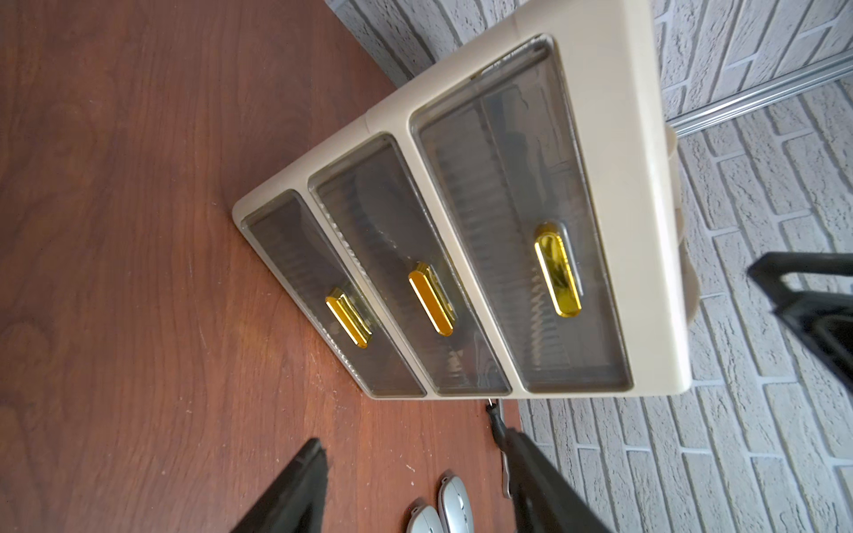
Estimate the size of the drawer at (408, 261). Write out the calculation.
Real span ≈ 18.8 cm
Opposite edges: (347, 156), (487, 394)
Apparent span = sqrt((487 - 347)^2 + (394 - 156)^2) = 276 px
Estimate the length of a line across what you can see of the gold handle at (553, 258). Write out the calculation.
Real span ≈ 5.1 cm
Opposite edges: (542, 224), (572, 316)
Apparent span = sqrt((572 - 542)^2 + (316 - 224)^2) = 97 px
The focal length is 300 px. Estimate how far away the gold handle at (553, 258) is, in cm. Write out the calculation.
Depth = focal length * real span / apparent span = 300 * 5.1 / 97 = 15.8 cm
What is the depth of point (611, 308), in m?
0.159
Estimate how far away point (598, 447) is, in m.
0.639
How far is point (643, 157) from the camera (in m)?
0.121
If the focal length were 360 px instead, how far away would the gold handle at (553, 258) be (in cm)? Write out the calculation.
Depth = focal length * real span / apparent span = 360 * 5.1 / 97 = 18.9 cm
